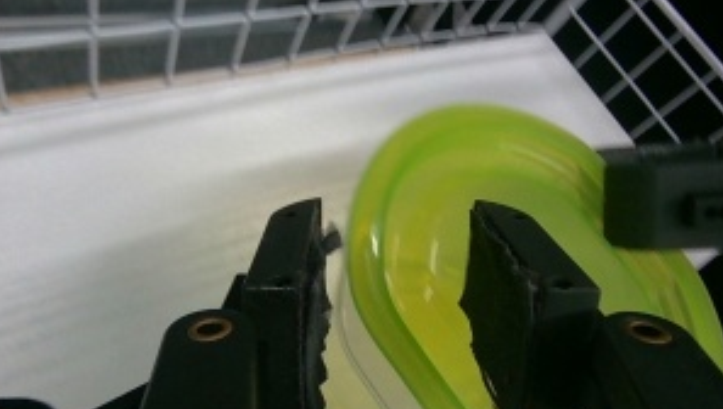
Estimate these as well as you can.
which is nearer, the surface at (103, 171) or the surface at (517, 271)
Looks like the surface at (517, 271).
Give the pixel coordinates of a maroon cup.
The camera can't see the maroon cup from here.
what is distance of the surface at (74, 303) to the camera
In cm, please.
About 13.5 centimeters.
Measure the straight-line distance from the container near (548, 181) to the surface at (507, 37). In cm, please.
Roughly 17.0 centimeters in a straight line.
